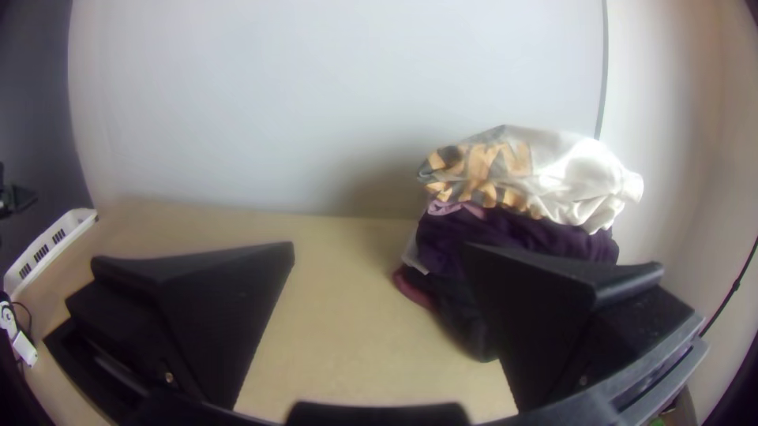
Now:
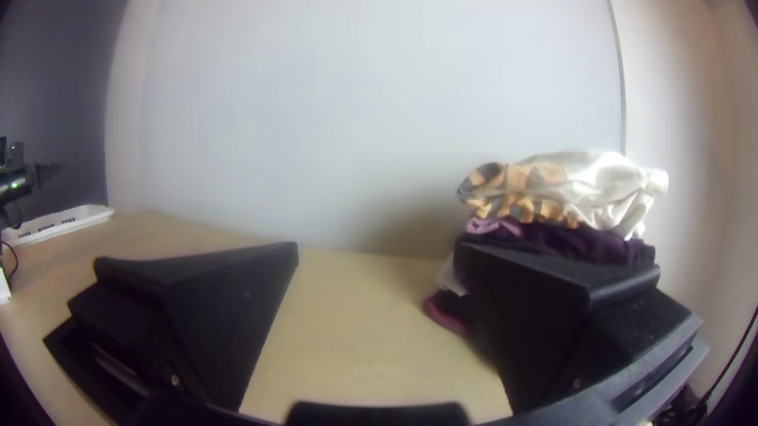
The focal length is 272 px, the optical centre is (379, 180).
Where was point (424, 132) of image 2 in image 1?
[386, 88]
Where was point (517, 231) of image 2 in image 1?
[480, 214]
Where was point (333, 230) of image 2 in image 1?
[303, 192]
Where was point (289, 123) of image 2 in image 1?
[245, 90]
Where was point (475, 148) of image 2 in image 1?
[441, 102]
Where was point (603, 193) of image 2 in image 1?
[571, 190]
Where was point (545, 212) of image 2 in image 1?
[508, 201]
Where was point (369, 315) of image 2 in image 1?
[343, 293]
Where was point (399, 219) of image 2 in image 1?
[367, 176]
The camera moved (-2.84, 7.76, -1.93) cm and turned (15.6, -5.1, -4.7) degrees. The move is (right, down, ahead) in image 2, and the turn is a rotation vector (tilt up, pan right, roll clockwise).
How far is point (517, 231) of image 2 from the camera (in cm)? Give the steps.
Match in image 1: (480, 214)
Lens distortion: too large to triangulate
Estimated depth ≈ 30.7 cm
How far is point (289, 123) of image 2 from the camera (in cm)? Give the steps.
Match in image 1: (245, 90)
Lens distortion: too large to triangulate
Estimated depth ≈ 70.8 cm
